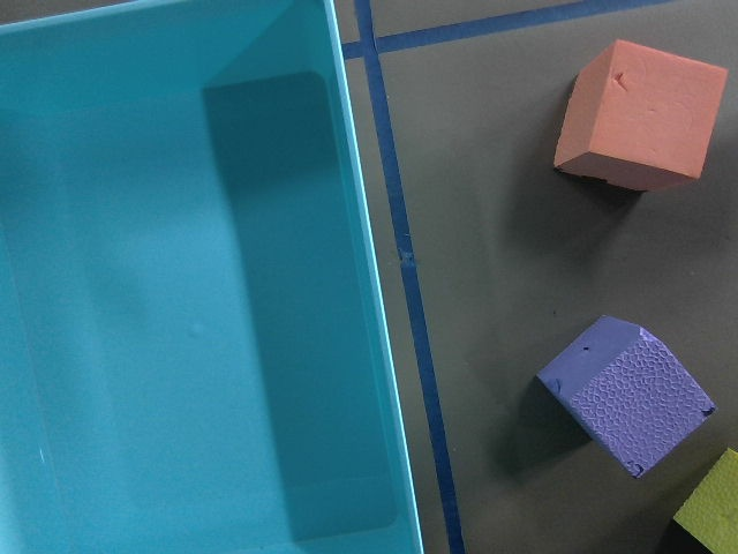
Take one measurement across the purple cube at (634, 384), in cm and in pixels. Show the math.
True size ≈ 6.2 cm
Edges: (586, 428), (670, 352)
Apparent size = √((670 - 586)² + (428 - 352)²) = 113 px
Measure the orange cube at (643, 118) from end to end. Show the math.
True size ≈ 8.2 cm
Edges: (569, 99), (710, 137)
Apparent size = √((710 - 569)² + (137 - 99)²) = 146 px
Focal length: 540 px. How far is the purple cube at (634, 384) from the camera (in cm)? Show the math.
Distance = focal length · true size / apparent size = 540 · 6.2 / 113 = 29.6 cm
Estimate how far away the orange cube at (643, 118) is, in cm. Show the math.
Distance = focal length · true size / apparent size = 540 · 8.2 / 146 = 30.3 cm
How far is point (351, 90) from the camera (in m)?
0.34
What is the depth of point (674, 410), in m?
0.30
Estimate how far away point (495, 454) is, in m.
0.36
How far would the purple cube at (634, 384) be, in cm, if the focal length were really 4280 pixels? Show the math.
Distance = focal length · true size / apparent size = 4280 · 6.2 / 113 = 234.8 cm
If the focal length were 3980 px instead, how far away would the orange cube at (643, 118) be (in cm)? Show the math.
Distance = focal length · true size / apparent size = 3980 · 8.2 / 146 = 223.5 cm
